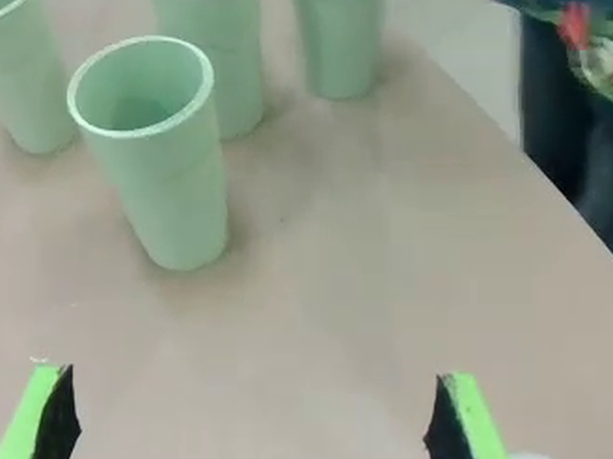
Width across the mint cup seen at column 140, row 97, please. [centimeters] Just the number. 7.3
